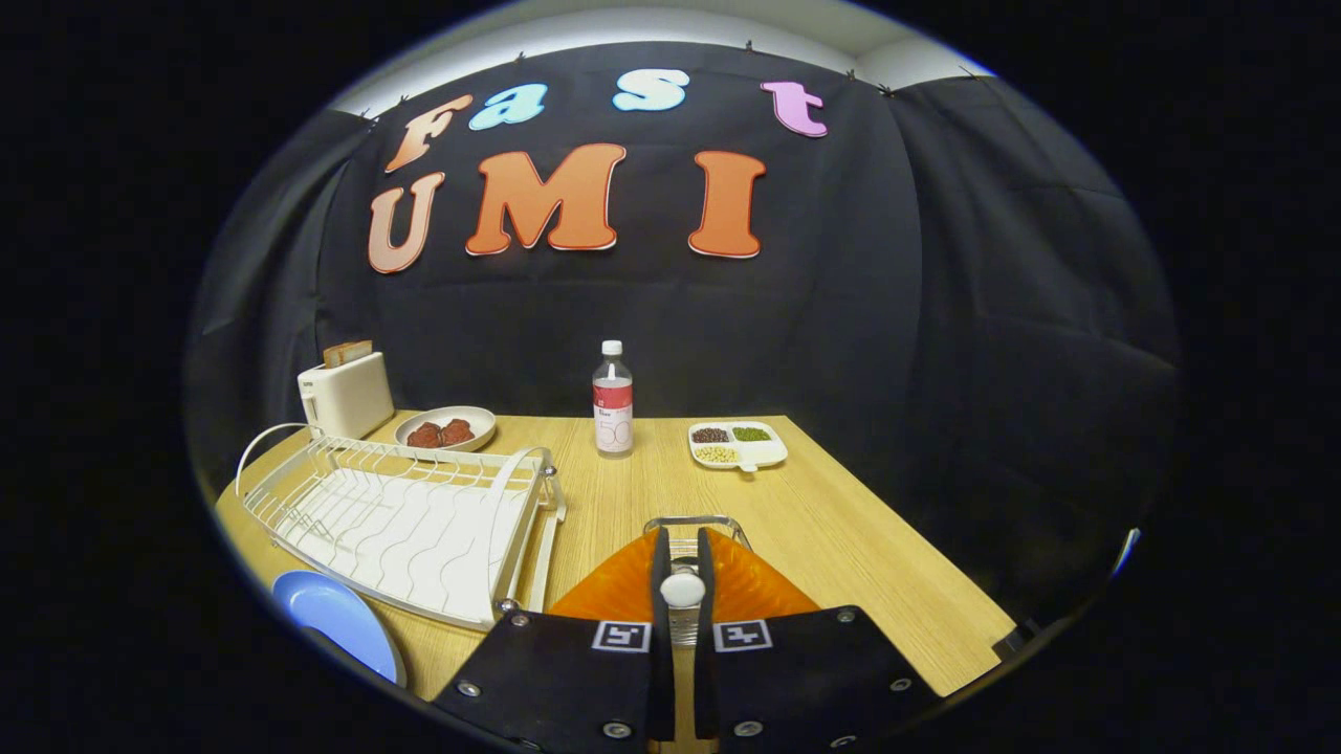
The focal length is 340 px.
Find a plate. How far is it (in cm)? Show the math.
Pixel: (756, 451)
Opposite edges: (689, 446), (785, 446)
Span in the image = 785 - 689 = 96 px
Real span ≈ 14.9 cm
Distance from the camera = focal length × real span / span in the image = 340 × 14.9 / 96 = 52.8 cm
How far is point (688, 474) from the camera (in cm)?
46.7
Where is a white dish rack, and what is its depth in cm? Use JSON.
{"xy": [407, 519], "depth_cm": 26.7}
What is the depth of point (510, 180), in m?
0.56
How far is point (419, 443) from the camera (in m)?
0.45
